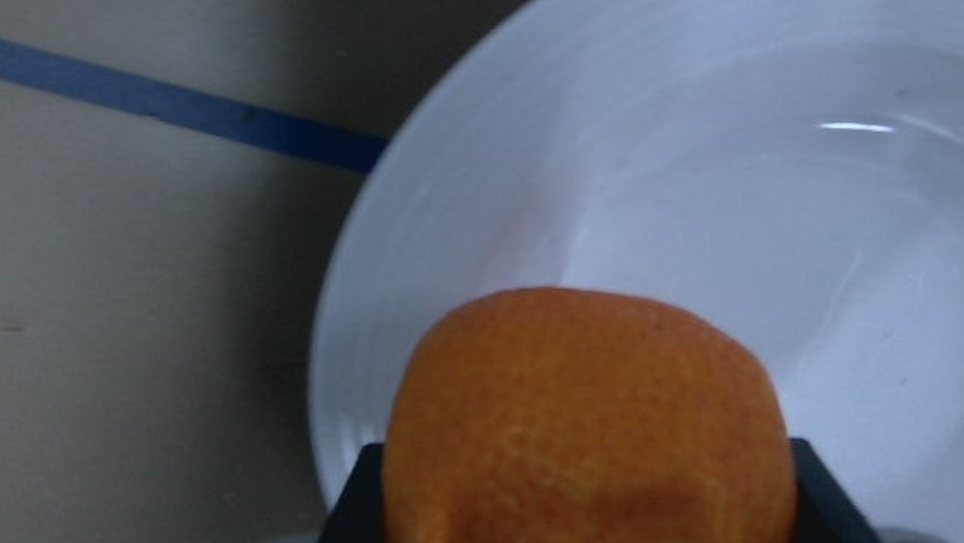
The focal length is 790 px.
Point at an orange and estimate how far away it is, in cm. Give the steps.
Location: (589, 441)
Endpoints: (386, 443), (787, 443)
Apparent span = 787 - 386 = 401 px
Physical span ≈ 6.6 cm
Distance from the camera = focal length * physical span / apparent span = 790 * 6.6 / 401 = 13.0 cm
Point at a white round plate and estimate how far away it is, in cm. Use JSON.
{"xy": [775, 120], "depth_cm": 17.3}
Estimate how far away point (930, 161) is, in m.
0.174
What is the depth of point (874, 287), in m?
0.190
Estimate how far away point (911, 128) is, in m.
0.170
